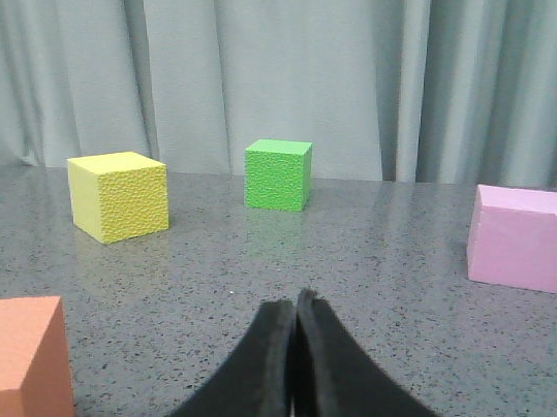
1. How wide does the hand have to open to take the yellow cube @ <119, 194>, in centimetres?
Roughly 8.4 centimetres.
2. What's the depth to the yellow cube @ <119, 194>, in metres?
Close to 0.411 metres.
